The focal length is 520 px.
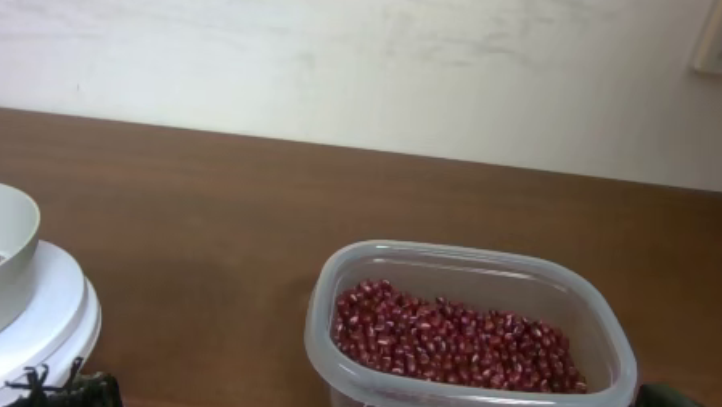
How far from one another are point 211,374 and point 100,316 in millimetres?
79

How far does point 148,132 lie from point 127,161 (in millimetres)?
78

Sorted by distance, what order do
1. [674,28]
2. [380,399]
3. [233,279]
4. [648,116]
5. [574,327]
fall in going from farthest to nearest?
[648,116] > [674,28] > [233,279] > [574,327] > [380,399]

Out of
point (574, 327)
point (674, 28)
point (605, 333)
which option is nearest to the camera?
point (605, 333)

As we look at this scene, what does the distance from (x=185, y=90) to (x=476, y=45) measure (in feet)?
1.089

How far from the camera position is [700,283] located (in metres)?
0.444

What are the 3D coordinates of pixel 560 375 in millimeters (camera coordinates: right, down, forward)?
(109, 94, 279)

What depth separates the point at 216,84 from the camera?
60.2 cm

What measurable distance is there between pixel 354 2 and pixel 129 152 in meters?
0.284

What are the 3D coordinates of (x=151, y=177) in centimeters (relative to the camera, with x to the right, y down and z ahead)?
(-20.3, -2.5, 51.7)

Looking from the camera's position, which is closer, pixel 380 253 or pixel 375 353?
pixel 375 353

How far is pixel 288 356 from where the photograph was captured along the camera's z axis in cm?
32.9

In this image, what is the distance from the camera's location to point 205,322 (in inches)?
13.72

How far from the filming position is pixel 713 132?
1.936 ft

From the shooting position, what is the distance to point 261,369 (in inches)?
12.50

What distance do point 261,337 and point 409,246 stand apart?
115 millimetres

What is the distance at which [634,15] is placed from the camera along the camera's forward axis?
537mm

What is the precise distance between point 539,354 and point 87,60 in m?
0.566

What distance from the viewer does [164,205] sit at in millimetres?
474

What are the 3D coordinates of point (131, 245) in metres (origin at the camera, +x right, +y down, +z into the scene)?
(-0.180, 0.033, 0.415)

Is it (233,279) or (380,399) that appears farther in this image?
(233,279)

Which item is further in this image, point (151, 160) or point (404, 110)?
point (404, 110)

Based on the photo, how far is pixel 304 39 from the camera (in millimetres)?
573
